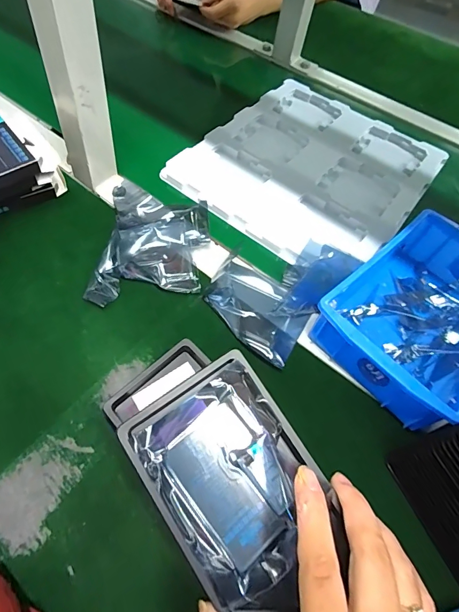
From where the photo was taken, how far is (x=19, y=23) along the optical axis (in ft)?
3.903

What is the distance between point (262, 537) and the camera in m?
0.233

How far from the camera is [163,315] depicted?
37.8 cm

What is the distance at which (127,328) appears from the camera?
1.203 ft

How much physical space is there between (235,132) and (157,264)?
26.4 centimetres

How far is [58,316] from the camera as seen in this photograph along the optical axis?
1.175 ft

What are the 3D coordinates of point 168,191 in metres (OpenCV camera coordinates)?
(-0.081, -0.151, 0.481)

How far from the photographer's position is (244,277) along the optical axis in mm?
414

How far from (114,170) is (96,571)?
0.397 m

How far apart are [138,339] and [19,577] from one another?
187 mm

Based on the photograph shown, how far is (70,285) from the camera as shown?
37.7 centimetres

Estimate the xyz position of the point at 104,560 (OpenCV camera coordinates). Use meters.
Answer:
(-0.088, 0.175, 0.278)

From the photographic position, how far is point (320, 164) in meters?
0.520

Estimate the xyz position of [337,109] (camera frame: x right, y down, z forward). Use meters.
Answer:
(0.171, -0.316, 0.595)

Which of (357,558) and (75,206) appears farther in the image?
(75,206)

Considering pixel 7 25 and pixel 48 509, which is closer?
pixel 48 509

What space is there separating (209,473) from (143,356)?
14.6 cm

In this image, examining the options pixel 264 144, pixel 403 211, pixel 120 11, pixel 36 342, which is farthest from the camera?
pixel 120 11

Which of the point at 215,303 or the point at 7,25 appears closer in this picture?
the point at 215,303

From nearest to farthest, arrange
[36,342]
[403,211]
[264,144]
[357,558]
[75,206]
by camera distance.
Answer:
[357,558], [36,342], [75,206], [403,211], [264,144]

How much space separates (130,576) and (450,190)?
0.582 m

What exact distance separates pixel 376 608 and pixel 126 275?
0.311m

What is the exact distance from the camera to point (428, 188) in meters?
0.534
